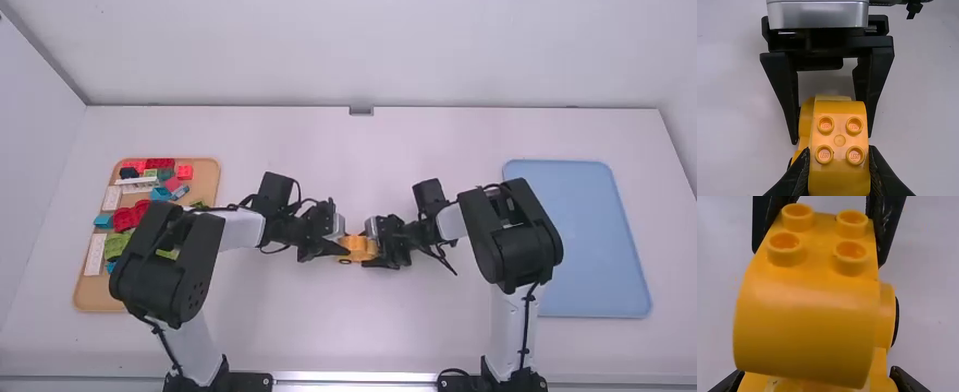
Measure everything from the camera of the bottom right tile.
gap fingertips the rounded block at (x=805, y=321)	5.4cm
